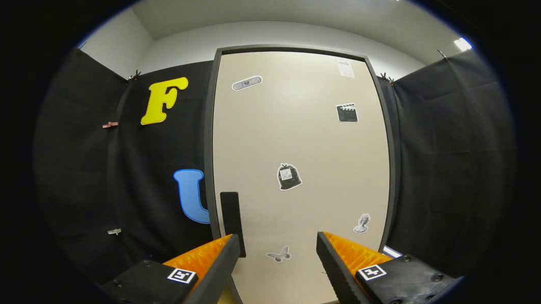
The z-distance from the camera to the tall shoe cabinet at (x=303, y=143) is 28.3 centimetres.
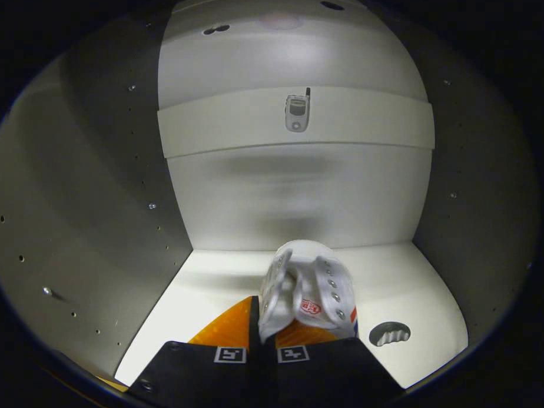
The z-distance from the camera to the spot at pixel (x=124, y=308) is 11.3 centimetres.
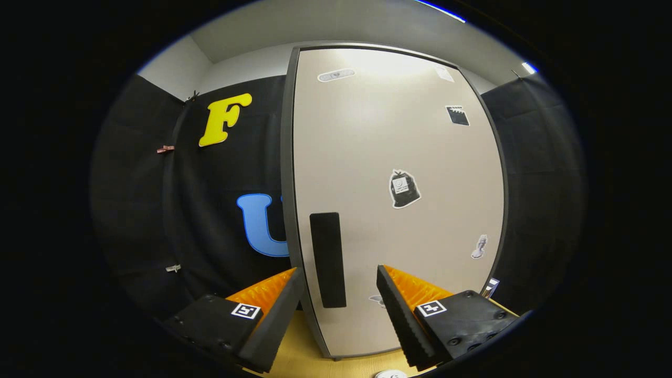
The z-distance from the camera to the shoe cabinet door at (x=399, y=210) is 20.0 centimetres.
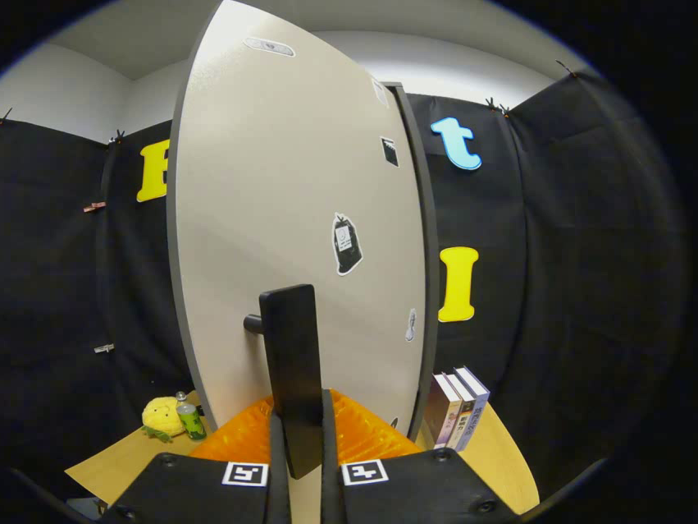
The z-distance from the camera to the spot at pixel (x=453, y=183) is 87.7 centimetres.
